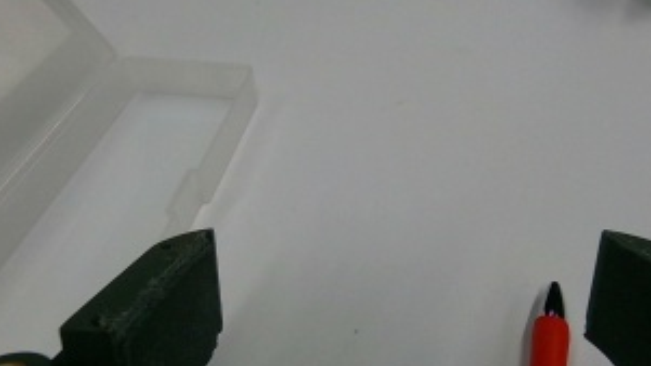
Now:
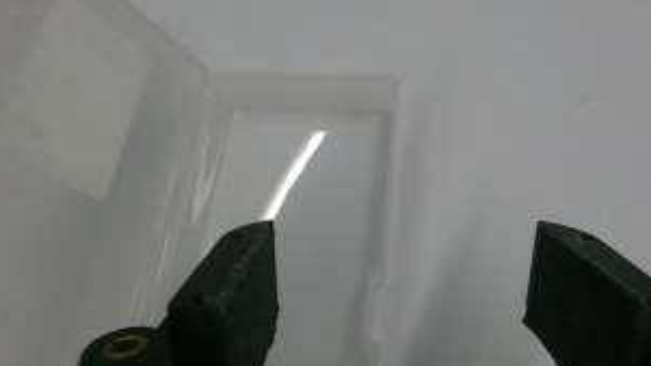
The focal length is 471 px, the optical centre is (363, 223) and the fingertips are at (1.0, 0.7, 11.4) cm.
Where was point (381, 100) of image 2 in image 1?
[239, 90]
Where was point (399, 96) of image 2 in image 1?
[253, 88]
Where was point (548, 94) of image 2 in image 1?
[369, 95]
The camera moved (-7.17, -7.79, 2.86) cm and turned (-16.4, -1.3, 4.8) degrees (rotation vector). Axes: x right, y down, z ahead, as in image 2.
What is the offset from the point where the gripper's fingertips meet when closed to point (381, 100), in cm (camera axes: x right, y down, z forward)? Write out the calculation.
Same point in image 1: (239, 90)
Lens distortion: small
Corrected for the turn = (239, 90) rotated by (16.4, 1.3, -4.8) degrees = (217, -59)
Disparity in x = 217 - 381 = -164 px
Pixels from centre = 217 - 363 = -146 px
Depth = (focal length * move right - pixels from centre * move ahead) / disparity = (471 * (-7.17) - (-146) * 2.86) / (-164) = (-3377.07 - (-417.56)) / (-164) = -2959.51 / (-164) = 18.0 cm
Right of the camera = (x - centre x) * depth / focal length = (381 - 363) * 18.0 / 471 = 0.7 cm
Down from the camera = (y - centre y) * depth / focal length = (100 - 223) * 18.0 / 471 = -4.7 cm
From the fingertips = (right, down, depth) - fingertips = (0.7, -4.7, 18.0) - (1.0, 0.7, 11.4) = (-0.3, -5.4, 6.6) cm
Would the fingertips close on that exact spot? no
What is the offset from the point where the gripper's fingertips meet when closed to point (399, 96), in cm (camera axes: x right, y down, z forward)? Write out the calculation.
Same point in image 1: (253, 88)
Lens distortion: small
Corrected for the turn = (253, 88) rotated by (16.4, 1.3, -4.8) degrees = (232, -63)
Disparity in x = 232 - 399 = -167 px
Pixels from centre = 232 - 363 = -131 px
Depth = (focal length * move right - pixels from centre * move ahead) / disparity = (471 * (-7.17) - (-131) * 2.86) / (-167) = (-3377.07 - (-374.66)) / (-167) = -3002.41 / (-167) = 18.0 cm
Right of the camera = (x - centre x) * depth / focal length = (399 - 363) * 18.0 / 471 = 1.4 cm
Down from the camera = (y - centre y) * depth / focal length = (96 - 223) * 18.0 / 471 = -4.9 cm
From the fingertips = (right, down, depth) - fingertips = (1.4, -4.9, 18.0) - (1.0, 0.7, 11.4) = (0.4, -5.6, 6.6) cm
Would the fingertips close on that exact spot? no
